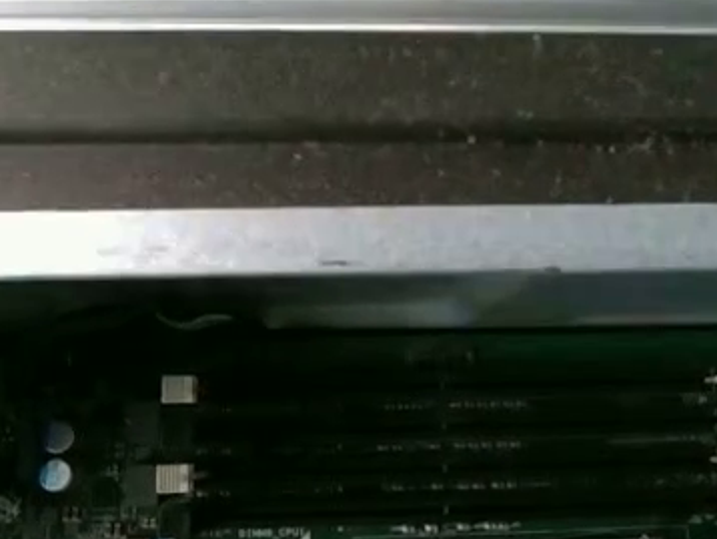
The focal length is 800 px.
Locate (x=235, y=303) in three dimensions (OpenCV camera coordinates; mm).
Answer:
(-28, 8, 187)

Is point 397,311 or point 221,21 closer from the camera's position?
point 397,311

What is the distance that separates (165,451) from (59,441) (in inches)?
0.98

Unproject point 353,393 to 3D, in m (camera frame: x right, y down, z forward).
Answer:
(-0.001, 0.032, 0.203)

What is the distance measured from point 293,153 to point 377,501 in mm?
153

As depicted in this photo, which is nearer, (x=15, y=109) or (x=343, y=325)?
(x=15, y=109)

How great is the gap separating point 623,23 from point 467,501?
0.157 m

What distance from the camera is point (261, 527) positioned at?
0.197 metres

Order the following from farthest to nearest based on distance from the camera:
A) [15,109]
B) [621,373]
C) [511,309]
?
[621,373], [511,309], [15,109]

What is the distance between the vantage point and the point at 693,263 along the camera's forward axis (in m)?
0.059

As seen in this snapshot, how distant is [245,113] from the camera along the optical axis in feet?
0.194

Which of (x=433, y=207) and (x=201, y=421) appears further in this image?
(x=201, y=421)

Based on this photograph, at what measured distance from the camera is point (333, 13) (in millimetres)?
248

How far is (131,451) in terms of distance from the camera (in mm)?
201

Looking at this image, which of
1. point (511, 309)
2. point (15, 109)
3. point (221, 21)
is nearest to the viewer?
point (15, 109)

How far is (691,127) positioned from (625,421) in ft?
0.511

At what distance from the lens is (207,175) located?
60mm

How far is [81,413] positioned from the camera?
204mm

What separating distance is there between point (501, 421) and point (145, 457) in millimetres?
90

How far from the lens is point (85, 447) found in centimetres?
20.2

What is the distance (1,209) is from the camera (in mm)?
60

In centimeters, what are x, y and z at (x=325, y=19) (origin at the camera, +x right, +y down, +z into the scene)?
(-1.0, -7.8, 24.8)
